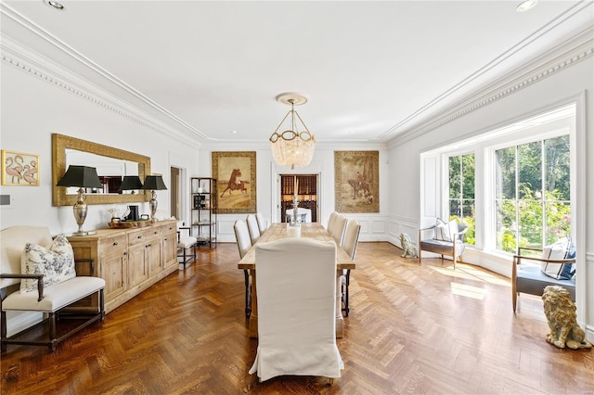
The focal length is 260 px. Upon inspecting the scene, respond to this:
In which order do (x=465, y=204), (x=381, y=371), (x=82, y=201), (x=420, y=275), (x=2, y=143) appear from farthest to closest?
(x=465, y=204) > (x=420, y=275) > (x=82, y=201) > (x=2, y=143) > (x=381, y=371)

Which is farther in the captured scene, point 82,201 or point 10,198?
point 82,201

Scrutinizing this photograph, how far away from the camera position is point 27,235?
2.46 meters

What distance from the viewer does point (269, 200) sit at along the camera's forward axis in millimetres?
6996

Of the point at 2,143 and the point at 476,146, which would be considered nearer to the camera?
the point at 2,143

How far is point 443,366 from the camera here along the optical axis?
199 cm

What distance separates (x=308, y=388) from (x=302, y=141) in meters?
2.77

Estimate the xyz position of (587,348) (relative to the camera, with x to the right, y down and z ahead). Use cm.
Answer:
(245, 127, 221)

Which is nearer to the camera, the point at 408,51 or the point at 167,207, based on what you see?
the point at 408,51

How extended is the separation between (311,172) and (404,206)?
8.15ft

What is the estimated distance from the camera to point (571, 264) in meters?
2.76

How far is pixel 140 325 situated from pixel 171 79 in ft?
9.07

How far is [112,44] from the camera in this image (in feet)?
7.92

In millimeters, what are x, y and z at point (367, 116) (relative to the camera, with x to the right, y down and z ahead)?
(1265, -1466, 4719)

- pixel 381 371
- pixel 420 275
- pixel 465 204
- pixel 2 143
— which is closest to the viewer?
pixel 381 371

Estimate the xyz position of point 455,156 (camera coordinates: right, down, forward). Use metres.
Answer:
(3.15, -0.82, 5.21)

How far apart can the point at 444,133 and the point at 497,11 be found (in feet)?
9.22

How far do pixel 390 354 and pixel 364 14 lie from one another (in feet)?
8.91

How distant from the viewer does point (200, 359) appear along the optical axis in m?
2.12

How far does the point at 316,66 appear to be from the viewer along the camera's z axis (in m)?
2.83

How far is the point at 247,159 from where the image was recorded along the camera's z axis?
693 cm

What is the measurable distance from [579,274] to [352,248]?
6.68ft

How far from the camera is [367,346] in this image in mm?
2266
